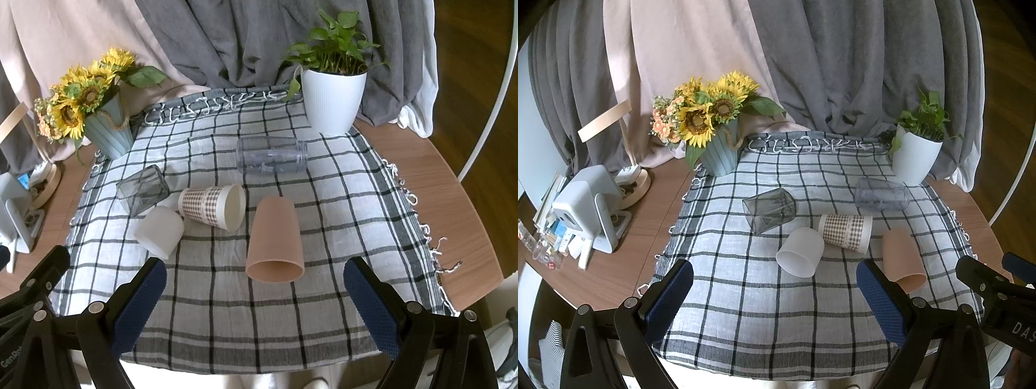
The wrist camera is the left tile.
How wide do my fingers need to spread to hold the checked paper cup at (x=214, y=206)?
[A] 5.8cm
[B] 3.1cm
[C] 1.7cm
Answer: A
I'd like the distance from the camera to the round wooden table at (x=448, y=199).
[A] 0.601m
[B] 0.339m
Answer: B
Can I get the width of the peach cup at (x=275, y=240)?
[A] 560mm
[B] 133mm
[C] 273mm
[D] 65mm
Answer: D
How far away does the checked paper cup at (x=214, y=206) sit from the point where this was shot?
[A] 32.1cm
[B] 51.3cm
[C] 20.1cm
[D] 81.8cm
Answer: A
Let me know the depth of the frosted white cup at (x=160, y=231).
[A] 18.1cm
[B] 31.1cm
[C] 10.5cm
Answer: B
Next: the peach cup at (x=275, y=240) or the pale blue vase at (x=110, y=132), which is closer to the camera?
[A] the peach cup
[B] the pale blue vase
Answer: A
